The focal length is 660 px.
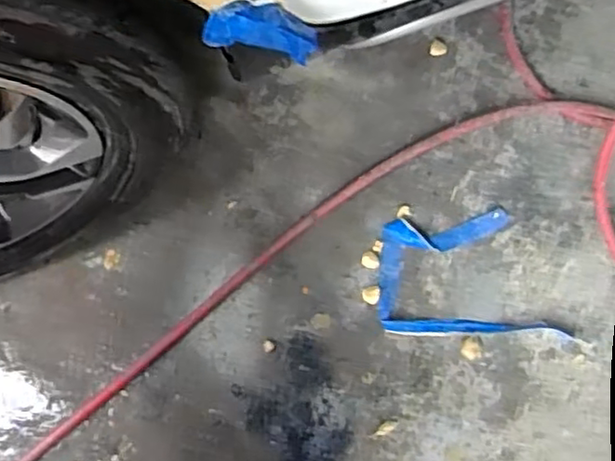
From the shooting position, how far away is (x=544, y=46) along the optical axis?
0.92 m

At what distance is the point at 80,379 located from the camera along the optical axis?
0.84m

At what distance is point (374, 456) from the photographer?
816 millimetres

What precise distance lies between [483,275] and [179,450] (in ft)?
1.47

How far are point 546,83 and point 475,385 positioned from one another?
424 millimetres

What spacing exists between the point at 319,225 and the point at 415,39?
30.6cm

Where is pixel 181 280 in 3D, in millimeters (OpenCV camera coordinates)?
(-165, 66, 867)

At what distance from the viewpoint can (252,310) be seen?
0.86 metres

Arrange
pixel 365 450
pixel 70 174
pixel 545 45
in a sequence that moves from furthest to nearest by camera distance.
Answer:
pixel 545 45
pixel 365 450
pixel 70 174

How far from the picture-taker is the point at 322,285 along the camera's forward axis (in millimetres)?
862

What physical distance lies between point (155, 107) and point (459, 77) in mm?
497

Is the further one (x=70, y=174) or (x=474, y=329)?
(x=474, y=329)

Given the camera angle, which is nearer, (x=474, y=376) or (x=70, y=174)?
(x=70, y=174)

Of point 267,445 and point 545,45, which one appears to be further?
point 545,45

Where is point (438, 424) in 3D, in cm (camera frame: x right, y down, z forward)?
(16.4, 24.3, 82.4)

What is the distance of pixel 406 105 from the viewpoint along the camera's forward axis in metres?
0.92

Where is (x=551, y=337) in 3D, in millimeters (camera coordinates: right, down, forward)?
(310, 136, 837)

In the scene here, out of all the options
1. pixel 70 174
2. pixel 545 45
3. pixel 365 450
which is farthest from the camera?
pixel 545 45

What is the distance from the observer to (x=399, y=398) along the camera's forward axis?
0.83 metres

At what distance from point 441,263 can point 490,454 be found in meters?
0.24

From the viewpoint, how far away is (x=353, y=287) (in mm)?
861

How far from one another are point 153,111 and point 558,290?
566 mm

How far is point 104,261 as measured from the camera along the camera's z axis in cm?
87.4
